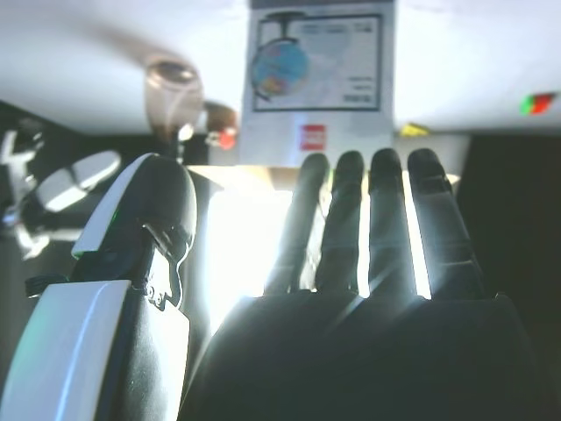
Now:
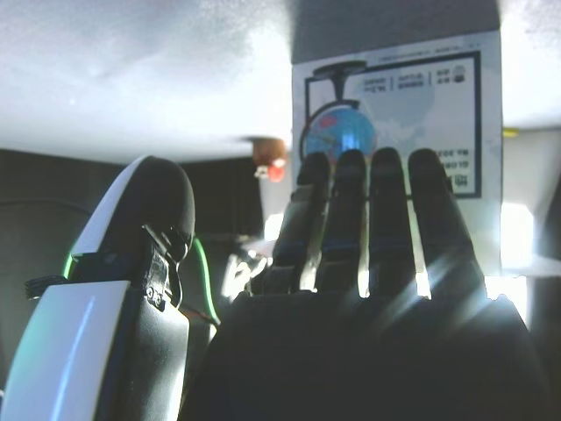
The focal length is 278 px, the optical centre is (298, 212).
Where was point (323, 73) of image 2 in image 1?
[272, 17]
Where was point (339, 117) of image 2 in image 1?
[283, 49]
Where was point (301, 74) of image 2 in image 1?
[255, 16]
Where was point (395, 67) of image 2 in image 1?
[325, 18]
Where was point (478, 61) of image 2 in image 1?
[381, 20]
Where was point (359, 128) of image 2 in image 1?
[298, 59]
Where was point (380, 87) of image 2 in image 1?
[314, 30]
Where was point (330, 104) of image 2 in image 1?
[276, 40]
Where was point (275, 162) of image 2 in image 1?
[228, 129]
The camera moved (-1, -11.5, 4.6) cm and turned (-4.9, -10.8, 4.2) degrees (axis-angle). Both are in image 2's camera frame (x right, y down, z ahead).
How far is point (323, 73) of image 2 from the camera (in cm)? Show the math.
In image 1: (272, 17)
Lens distortion: too large to triangulate
Depth ~ 21.8 cm
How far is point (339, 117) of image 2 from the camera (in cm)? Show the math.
In image 1: (283, 49)
Lens distortion: small
Corrected for the turn = (283, 49) rotated by (4.9, 10.8, -4.2) degrees = (323, 14)
Disparity in y = 14 - 117 = -103 px
Pixels from centre = 14 - 212 = -198 px
Depth = (focal length * move down - pixels from centre * move ahead) / disparity = (278 * (-11.5) - (-198) * 4.6) / (-103) = (-3197 - (-910.8)) / (-103) = -2286.2 / (-103) = 22.2 cm
